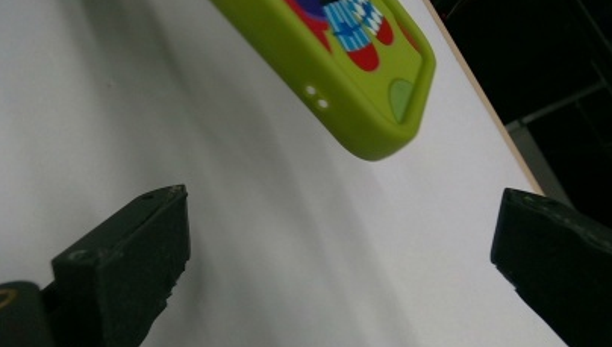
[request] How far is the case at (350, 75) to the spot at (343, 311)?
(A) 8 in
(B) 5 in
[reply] B
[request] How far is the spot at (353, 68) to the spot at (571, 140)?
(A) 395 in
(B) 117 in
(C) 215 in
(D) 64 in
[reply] D
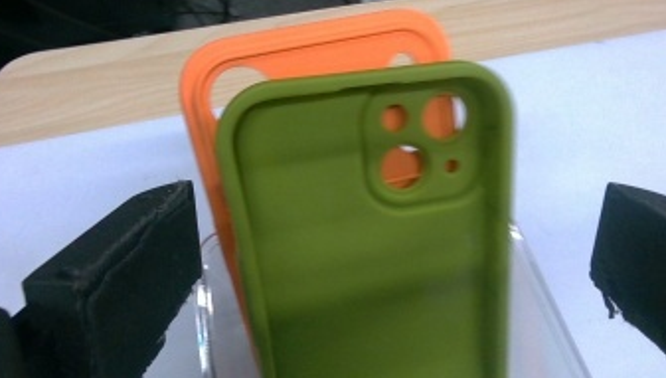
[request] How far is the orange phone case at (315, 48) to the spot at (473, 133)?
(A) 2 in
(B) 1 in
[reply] A
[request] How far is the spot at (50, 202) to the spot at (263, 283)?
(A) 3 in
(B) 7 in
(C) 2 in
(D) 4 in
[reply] B
